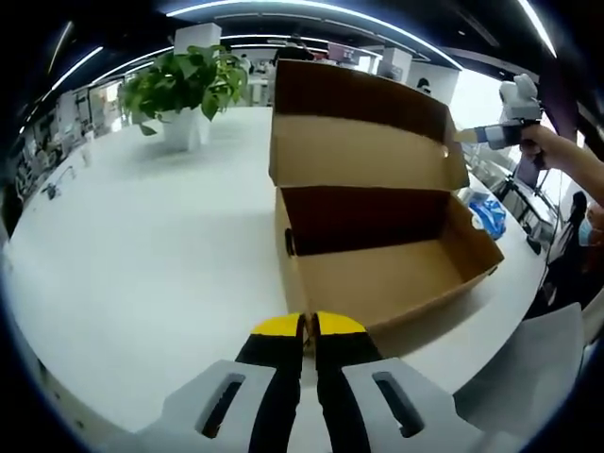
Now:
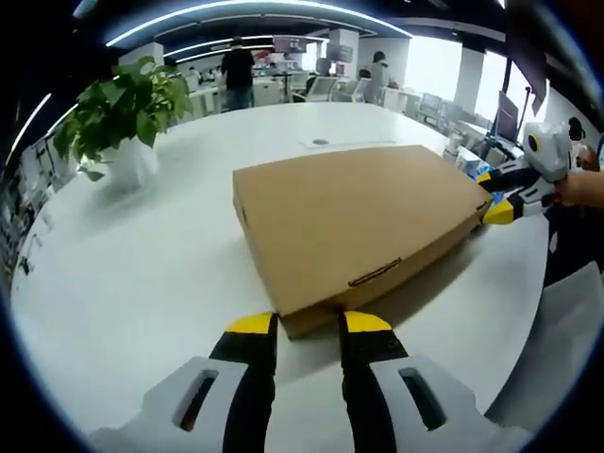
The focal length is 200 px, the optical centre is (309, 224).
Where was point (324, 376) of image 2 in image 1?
hidden
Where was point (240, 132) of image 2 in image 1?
hidden
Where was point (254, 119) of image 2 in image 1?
hidden
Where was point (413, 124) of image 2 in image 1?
hidden
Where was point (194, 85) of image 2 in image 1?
[245, 73]
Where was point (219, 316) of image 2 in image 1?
[240, 251]
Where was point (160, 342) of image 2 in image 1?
[185, 261]
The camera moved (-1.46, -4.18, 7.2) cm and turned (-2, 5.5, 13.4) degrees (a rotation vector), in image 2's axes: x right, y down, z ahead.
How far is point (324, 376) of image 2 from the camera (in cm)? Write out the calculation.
Same point in image 1: hidden, so can't triangulate
Estimated depth ≈ 13.4 cm
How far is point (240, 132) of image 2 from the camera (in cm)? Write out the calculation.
Same point in image 1: hidden, so can't triangulate
Estimated depth ≈ 53.9 cm
